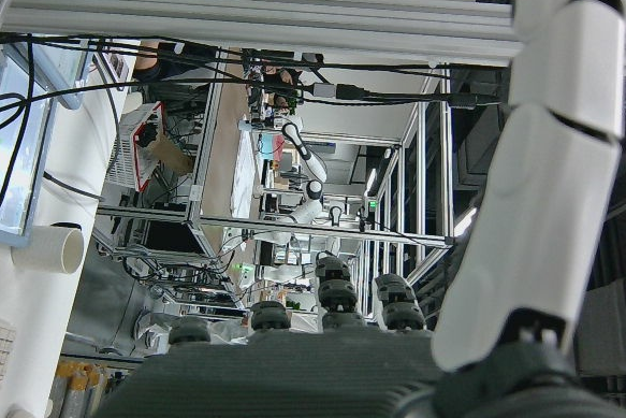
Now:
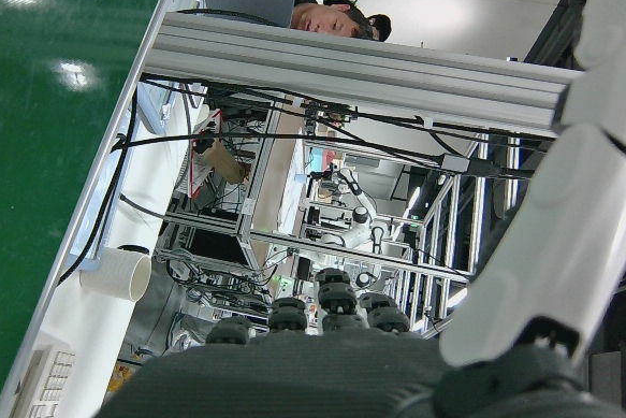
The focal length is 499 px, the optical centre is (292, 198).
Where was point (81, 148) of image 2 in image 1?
out of view
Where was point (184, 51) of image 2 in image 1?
[68, 10]
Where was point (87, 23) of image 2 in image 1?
out of view
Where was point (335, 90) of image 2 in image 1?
[210, 34]
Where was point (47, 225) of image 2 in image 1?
out of view
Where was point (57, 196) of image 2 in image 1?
out of view
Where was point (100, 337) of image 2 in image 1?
[42, 316]
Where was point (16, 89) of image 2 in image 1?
out of view
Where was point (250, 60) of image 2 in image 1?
[130, 13]
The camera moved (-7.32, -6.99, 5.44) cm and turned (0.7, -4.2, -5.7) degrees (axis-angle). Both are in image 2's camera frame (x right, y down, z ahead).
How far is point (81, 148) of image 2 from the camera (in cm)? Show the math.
In image 1: out of view, so can't triangulate
Depth ≈ 27.8 cm
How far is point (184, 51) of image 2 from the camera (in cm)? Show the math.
In image 1: (68, 10)
Lens distortion: small
Corrected for the turn = (68, 10) rotated by (-0.7, 4.2, 5.7) degrees = (130, 3)
Parallax in x = 130 − 184 = -54 px
Pixels from centre = 130 − 292 = -162 px
Depth = (focal length × move right − pixels from centre × move ahead) / parallax = (499 × (-7.32) − (-162) × 5.44) / (-54) = (-3652.68 − (-881.28)) / (-54) = -2771.4 / (-54) = 51.3 cm
